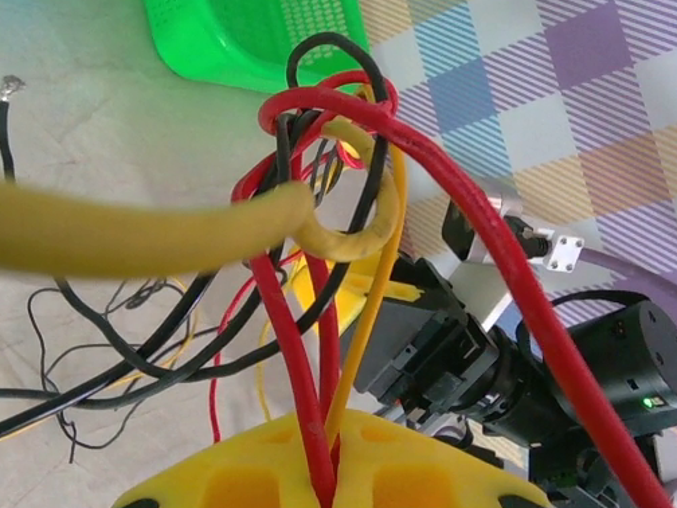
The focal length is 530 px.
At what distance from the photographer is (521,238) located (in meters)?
0.269

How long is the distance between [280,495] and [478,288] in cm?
24.0

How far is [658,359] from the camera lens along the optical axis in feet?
0.887

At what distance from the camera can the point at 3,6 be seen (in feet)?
1.137

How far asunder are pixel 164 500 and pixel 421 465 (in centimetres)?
3.4

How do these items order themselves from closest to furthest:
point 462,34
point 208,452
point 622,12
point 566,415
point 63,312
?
1. point 208,452
2. point 566,415
3. point 63,312
4. point 622,12
5. point 462,34

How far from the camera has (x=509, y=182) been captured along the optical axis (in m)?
0.756

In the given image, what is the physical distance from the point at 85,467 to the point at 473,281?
268 mm

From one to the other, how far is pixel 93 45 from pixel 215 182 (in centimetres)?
15.0

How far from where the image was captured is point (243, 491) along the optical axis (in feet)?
0.240

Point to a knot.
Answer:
(332, 136)

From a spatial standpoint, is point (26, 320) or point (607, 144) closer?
point (26, 320)

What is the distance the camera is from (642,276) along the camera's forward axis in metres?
0.680

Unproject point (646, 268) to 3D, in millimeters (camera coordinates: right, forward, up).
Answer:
(391, 678, -18)

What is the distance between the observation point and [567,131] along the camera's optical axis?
71.1 centimetres

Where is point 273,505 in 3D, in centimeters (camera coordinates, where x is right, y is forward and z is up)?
(-0.9, 7.3, -3.5)

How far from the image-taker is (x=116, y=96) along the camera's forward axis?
1.346ft

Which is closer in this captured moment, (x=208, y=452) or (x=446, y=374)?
(x=208, y=452)
